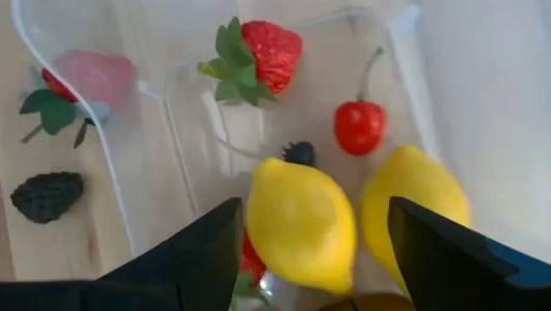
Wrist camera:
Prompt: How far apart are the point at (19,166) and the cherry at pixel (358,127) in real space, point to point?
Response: 163 mm

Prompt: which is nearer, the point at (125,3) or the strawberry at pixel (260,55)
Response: the strawberry at pixel (260,55)

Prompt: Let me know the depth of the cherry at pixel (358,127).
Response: 136 mm

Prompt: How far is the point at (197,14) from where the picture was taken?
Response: 162 mm

